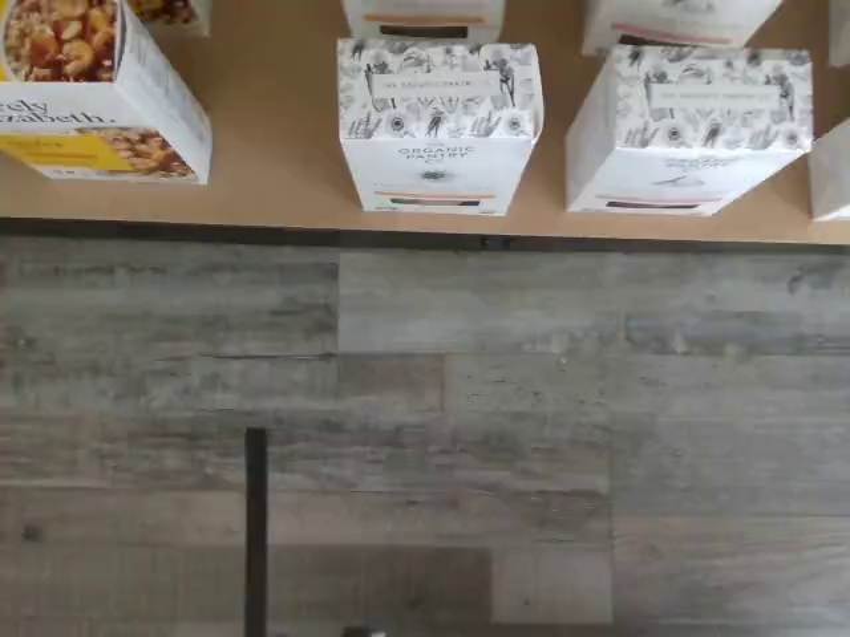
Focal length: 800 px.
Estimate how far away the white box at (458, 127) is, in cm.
48.8
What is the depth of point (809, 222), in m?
0.672
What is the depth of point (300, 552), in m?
0.711
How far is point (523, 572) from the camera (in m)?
0.709
